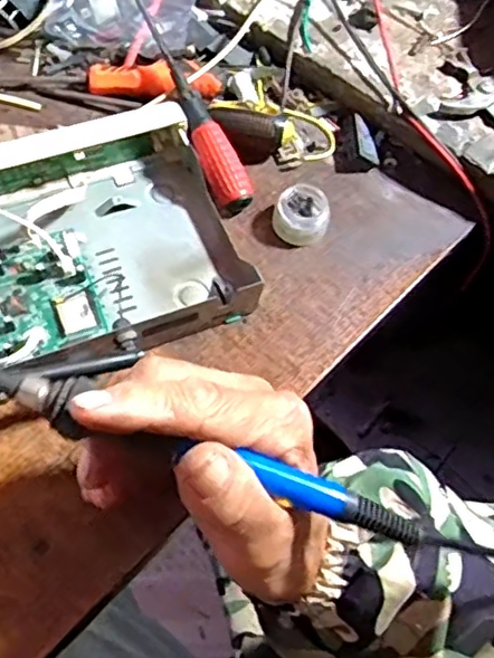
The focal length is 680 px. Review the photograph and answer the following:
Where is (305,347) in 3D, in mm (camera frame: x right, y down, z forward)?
(34, 10, 400)

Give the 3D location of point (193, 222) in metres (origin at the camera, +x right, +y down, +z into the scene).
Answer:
(-0.034, -0.068, 0.427)

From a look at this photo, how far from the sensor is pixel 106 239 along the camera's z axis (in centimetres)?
41.4

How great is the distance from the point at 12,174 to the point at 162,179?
0.10m

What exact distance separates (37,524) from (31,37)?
1.122ft

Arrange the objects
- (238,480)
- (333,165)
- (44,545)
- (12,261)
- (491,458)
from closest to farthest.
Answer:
(238,480) < (44,545) < (12,261) < (333,165) < (491,458)

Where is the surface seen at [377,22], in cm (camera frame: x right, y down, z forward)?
(9.5, -22.4, 47.5)

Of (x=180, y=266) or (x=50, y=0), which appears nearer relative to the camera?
(x=180, y=266)

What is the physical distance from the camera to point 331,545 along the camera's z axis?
0.31 m

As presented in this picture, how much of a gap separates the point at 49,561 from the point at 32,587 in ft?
0.04

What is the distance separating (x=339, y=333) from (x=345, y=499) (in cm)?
14.7

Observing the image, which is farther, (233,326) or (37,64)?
(37,64)

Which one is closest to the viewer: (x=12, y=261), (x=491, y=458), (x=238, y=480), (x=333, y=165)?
(x=238, y=480)

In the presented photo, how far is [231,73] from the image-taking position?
0.47 meters

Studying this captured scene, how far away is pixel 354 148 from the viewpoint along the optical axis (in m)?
0.45

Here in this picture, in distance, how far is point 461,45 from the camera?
47.8cm

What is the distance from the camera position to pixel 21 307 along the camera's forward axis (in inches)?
15.03

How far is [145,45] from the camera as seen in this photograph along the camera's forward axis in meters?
0.47

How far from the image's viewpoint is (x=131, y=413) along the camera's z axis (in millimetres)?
245

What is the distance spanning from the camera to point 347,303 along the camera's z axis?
0.41 metres

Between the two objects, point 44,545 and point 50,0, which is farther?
point 50,0

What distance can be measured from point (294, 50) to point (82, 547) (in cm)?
34.9

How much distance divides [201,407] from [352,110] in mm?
298
